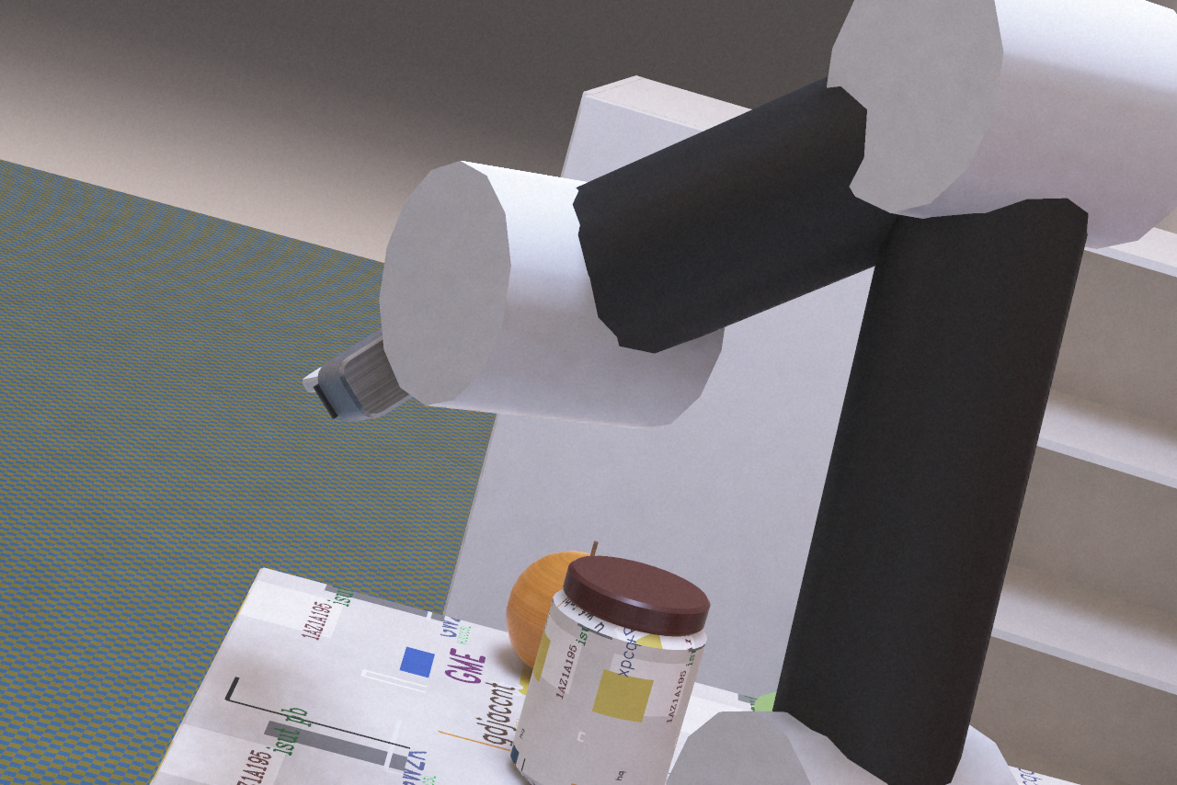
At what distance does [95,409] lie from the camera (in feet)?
13.82

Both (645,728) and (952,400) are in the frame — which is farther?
(645,728)

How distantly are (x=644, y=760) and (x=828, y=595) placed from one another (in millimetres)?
424

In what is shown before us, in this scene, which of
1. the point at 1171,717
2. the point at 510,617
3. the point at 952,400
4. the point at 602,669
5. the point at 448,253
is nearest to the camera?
the point at 952,400

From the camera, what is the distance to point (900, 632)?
99.1 centimetres

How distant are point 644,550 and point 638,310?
1.38m

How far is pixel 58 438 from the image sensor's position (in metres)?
4.02

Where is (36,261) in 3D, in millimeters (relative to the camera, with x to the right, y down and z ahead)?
(-996, -236, 5049)

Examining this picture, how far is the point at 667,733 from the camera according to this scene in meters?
1.41

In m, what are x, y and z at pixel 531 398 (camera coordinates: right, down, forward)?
(-0.021, 0.002, 1.052)

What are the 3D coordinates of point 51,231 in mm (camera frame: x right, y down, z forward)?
(-1021, -307, 5327)

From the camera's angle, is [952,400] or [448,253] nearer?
[952,400]

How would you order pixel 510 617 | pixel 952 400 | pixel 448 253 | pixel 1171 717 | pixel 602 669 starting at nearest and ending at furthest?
1. pixel 952 400
2. pixel 448 253
3. pixel 602 669
4. pixel 510 617
5. pixel 1171 717

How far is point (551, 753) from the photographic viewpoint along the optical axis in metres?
1.41

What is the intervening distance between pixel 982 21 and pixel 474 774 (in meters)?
0.60

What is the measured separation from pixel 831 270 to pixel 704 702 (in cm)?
64.7

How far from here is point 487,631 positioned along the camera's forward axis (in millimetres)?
1644

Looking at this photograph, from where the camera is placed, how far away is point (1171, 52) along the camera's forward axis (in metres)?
0.98

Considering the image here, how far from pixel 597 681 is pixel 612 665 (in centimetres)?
1.2

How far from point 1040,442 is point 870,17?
54.68 inches

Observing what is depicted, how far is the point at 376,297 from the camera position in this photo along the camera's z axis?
5534 millimetres

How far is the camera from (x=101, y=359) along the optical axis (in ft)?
14.77

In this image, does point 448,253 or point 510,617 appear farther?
point 510,617
